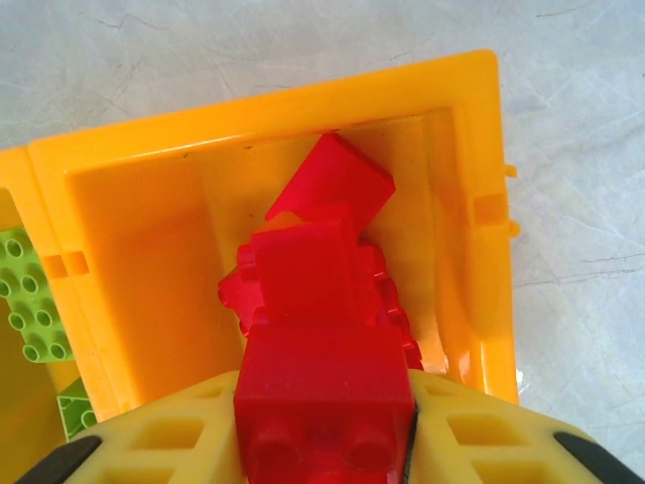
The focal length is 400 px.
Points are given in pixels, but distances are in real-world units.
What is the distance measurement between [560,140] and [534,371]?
10.5 cm

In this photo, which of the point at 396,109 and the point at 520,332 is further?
the point at 520,332

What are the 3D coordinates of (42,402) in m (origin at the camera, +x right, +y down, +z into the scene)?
(-0.155, 0.090, 0.220)

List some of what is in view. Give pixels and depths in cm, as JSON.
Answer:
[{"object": "red brick", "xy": [323, 388], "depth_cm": 7.0}]

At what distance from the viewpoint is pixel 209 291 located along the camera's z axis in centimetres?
17.3

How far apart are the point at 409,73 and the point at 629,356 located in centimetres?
17.1

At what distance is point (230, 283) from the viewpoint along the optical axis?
152 mm

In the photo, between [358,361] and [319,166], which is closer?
[358,361]

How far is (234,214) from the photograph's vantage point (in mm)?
181

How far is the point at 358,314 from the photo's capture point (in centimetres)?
8.5

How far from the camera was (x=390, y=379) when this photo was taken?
0.071 metres

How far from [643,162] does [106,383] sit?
0.209 m

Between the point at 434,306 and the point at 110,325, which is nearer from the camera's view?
the point at 110,325

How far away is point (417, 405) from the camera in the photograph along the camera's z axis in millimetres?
71

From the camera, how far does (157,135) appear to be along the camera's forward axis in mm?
98

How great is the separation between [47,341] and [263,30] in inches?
6.57

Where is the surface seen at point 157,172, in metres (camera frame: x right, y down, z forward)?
(-0.059, -0.026, 0.145)

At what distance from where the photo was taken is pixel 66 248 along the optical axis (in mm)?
112
